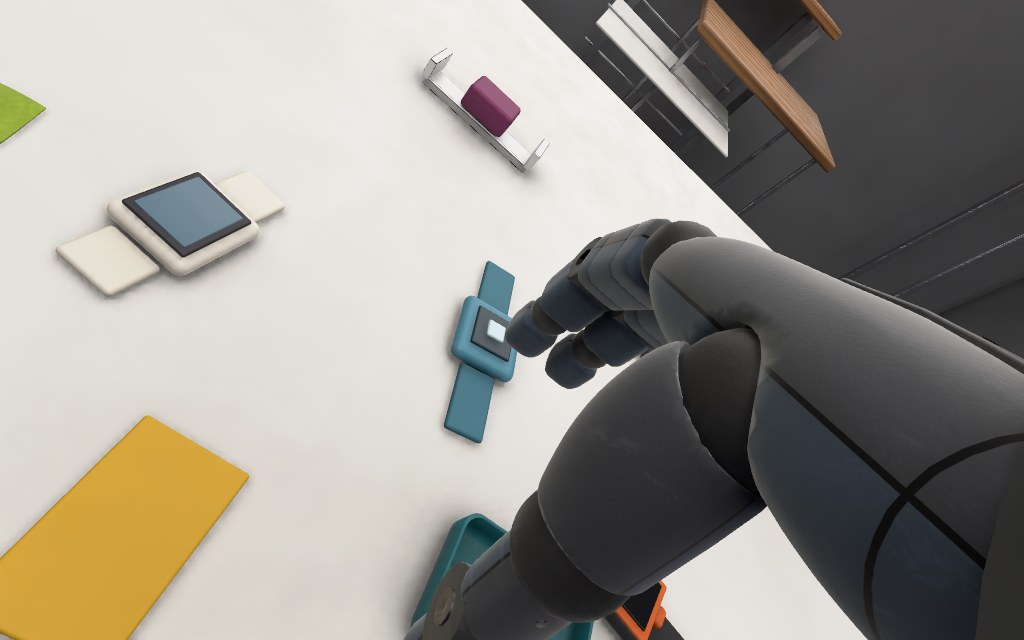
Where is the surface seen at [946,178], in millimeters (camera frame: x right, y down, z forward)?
(1831, -596, 2155)

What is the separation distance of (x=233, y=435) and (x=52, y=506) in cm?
6.7

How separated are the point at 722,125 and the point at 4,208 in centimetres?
170.9

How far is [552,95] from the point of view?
2.143 ft

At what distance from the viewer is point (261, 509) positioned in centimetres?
23.7

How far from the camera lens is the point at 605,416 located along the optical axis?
0.252 feet

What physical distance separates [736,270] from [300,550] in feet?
0.77

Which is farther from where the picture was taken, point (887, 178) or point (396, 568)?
point (887, 178)

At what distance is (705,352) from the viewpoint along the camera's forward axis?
0.236 feet

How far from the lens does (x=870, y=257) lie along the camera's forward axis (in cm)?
245.8

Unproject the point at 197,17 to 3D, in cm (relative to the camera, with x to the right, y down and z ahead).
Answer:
(-22.3, -21.4, 36.2)

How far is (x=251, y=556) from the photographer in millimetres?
226

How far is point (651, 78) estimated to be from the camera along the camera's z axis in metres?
1.40

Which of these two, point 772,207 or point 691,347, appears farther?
point 772,207

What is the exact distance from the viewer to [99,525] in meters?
0.20

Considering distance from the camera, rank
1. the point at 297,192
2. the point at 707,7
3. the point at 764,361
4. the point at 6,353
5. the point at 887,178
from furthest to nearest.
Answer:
the point at 887,178
the point at 707,7
the point at 297,192
the point at 6,353
the point at 764,361

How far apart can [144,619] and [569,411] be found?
0.889 ft

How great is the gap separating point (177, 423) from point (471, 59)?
0.49 m

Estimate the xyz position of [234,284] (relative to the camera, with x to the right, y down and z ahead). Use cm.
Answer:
(-15.3, -2.0, 28.2)

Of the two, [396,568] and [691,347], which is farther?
[396,568]

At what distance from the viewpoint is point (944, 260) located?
2363mm

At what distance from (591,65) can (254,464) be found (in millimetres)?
2438

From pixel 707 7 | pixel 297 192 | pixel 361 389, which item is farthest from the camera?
pixel 707 7
